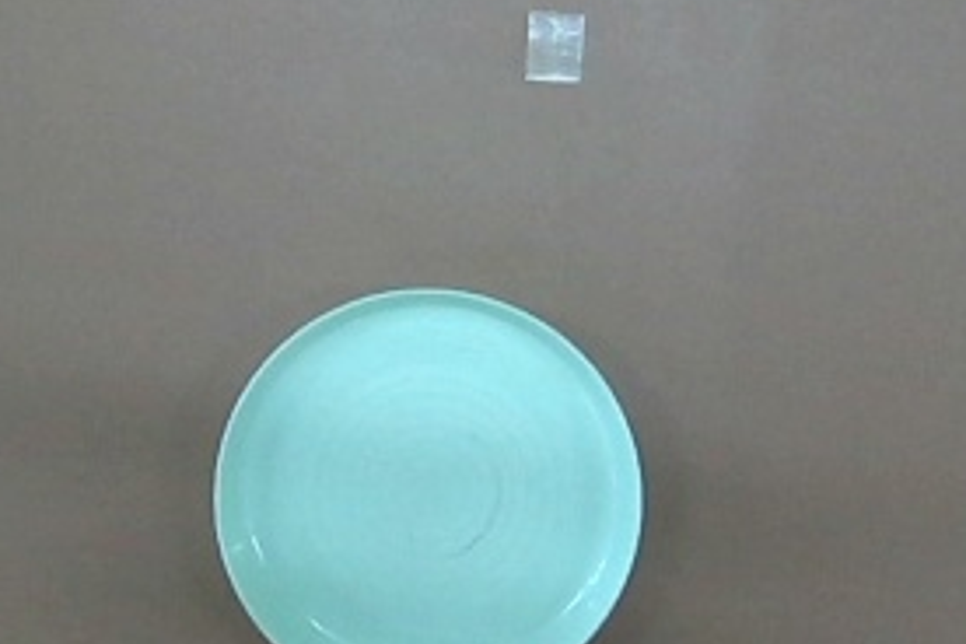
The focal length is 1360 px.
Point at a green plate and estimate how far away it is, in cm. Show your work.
Pixel: (428, 484)
Endpoints: (215, 500), (638, 500)
Apparent size = 638 - 215 = 423 px
True size: about 18.5 cm
Distance = focal length * true size / apparent size = 1360 * 18.5 / 423 = 59.5 cm
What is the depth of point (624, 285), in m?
0.596
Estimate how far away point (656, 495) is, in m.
0.601
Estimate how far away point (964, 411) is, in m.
0.597
